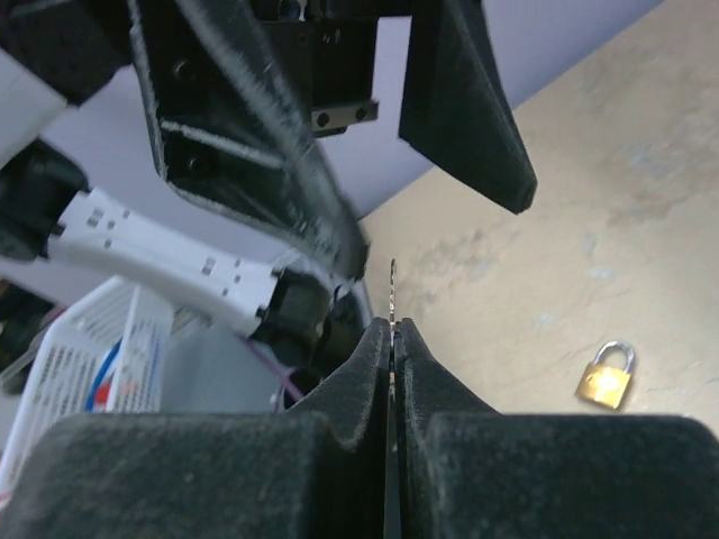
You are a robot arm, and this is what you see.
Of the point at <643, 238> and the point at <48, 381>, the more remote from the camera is the point at <48, 381>.
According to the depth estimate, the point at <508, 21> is 64.9 centimeters from the camera.
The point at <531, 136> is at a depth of 63.0 centimeters.
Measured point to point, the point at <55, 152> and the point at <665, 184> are 57.2 centimeters apart.
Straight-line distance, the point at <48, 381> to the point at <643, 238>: 94.8 centimeters.
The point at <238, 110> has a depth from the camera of 14.7 centimeters.
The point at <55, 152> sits 44.6 centimeters from the camera.
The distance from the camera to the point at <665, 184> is 46.5 centimeters.
